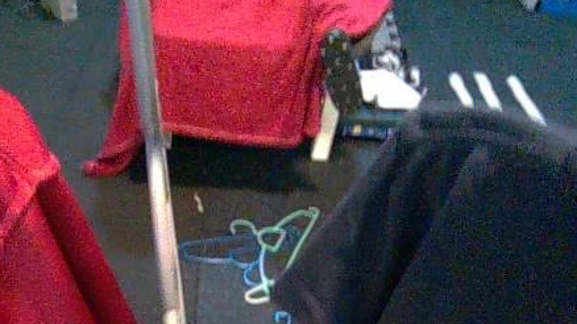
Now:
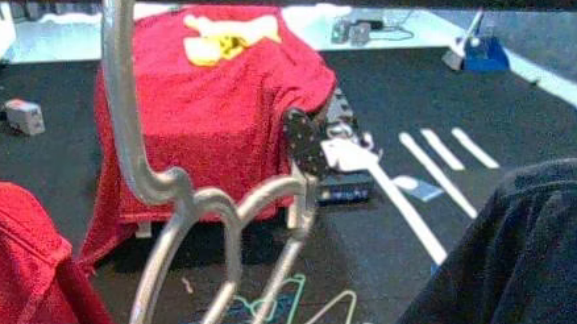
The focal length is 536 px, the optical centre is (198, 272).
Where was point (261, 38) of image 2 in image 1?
out of view
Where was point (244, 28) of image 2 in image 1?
out of view
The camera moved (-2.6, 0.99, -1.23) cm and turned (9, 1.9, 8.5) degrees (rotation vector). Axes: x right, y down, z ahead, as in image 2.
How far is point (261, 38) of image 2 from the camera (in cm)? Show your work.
Match in image 1: out of view, so can't triangulate
Estimated depth ≈ 134.6 cm
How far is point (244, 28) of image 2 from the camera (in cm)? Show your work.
Match in image 1: out of view, so can't triangulate
Estimated depth ≈ 139.1 cm
